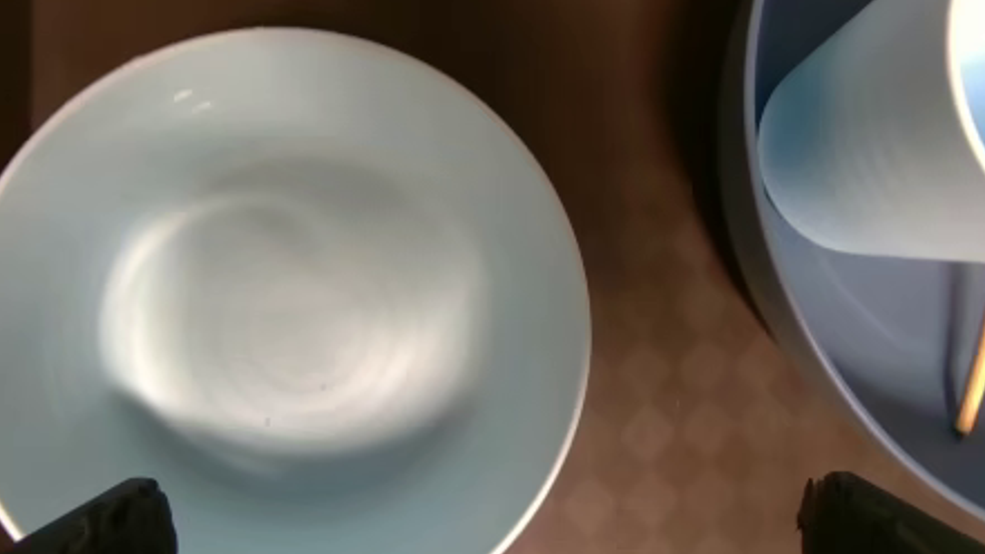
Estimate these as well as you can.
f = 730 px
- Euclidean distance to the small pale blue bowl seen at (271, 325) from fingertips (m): 0.10
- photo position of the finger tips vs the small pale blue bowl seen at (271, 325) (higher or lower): lower
